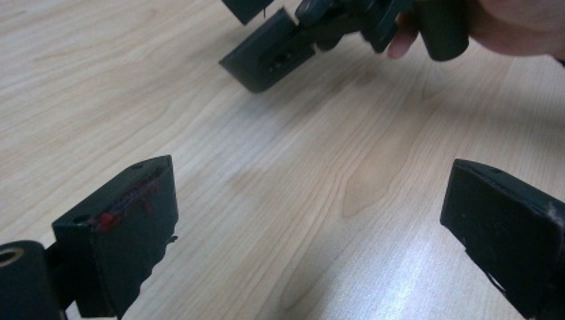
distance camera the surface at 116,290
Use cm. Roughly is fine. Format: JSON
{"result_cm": 6}
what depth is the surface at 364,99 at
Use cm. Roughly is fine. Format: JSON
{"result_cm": 22}
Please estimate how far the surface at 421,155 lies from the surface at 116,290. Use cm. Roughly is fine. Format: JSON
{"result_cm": 19}
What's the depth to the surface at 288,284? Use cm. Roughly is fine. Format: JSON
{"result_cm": 14}
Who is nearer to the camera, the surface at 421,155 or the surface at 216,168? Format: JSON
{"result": "surface at 216,168"}
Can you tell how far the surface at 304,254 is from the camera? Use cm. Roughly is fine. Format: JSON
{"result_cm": 15}
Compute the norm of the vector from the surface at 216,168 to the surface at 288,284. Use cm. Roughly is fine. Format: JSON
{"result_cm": 7}
